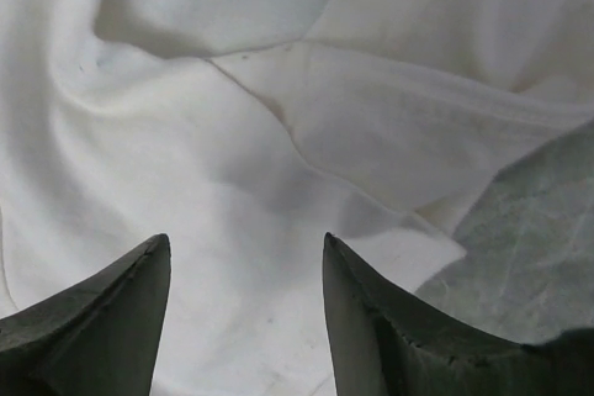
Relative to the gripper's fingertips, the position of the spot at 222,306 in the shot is lower.
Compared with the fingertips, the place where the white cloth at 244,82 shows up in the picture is higher.
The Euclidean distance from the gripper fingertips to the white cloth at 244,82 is 55 millimetres.
